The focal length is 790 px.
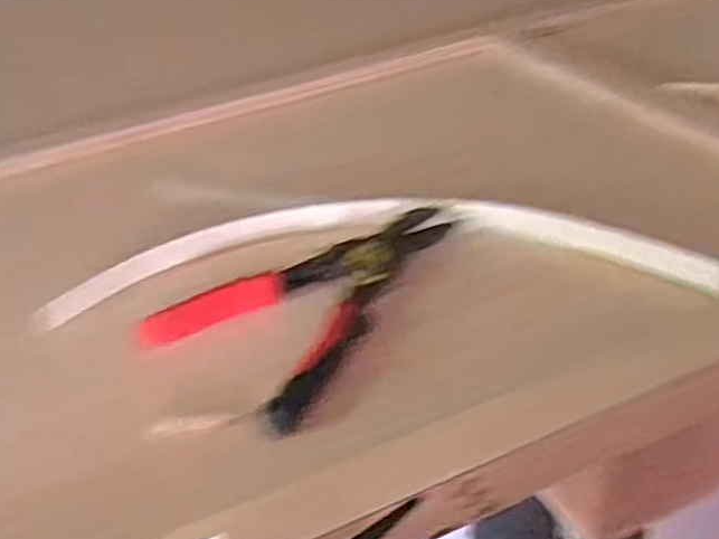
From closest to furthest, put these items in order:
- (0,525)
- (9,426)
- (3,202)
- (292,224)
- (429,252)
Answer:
(0,525) → (9,426) → (429,252) → (292,224) → (3,202)

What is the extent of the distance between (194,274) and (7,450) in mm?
176

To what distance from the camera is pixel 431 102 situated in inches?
32.81

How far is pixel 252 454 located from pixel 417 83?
0.503 m

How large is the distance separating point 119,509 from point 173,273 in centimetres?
18.9

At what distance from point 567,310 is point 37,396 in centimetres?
33.0

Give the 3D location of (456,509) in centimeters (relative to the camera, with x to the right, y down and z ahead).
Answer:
(4.9, 12.1, 40.3)

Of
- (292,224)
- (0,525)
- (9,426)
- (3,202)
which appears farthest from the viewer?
(3,202)

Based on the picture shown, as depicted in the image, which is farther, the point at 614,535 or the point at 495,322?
the point at 614,535

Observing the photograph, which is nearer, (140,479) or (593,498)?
(140,479)

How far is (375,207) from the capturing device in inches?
24.83

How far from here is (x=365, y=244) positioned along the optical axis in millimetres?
572

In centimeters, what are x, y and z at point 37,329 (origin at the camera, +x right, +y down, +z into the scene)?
(-22.5, 4.2, 54.4)

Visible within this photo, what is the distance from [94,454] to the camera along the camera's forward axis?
1.486 feet

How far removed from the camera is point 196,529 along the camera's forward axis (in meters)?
0.426

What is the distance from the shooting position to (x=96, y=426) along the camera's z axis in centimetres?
46.8

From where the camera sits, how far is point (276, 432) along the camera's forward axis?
0.446 m

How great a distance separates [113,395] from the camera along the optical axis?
1.599ft

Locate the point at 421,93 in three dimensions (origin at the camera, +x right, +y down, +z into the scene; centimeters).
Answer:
(6.4, -18.5, 83.5)

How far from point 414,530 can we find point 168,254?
282 mm

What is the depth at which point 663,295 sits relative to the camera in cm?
49.1

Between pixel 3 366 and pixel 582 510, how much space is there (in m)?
0.698

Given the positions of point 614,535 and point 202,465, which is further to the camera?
point 614,535
